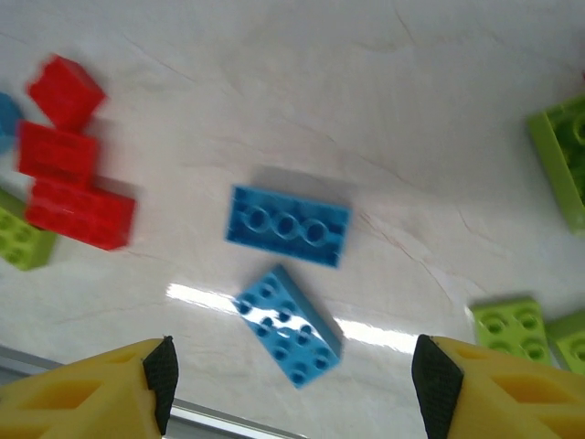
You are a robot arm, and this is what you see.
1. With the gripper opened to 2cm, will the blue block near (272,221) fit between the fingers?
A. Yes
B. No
B
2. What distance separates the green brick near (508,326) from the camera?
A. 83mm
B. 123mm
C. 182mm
C
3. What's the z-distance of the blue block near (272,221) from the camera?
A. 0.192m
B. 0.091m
A
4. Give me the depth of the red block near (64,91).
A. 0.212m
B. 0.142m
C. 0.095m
A
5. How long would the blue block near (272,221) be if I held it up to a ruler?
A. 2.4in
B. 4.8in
A
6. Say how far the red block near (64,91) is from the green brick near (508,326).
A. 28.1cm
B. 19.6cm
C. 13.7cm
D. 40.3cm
A
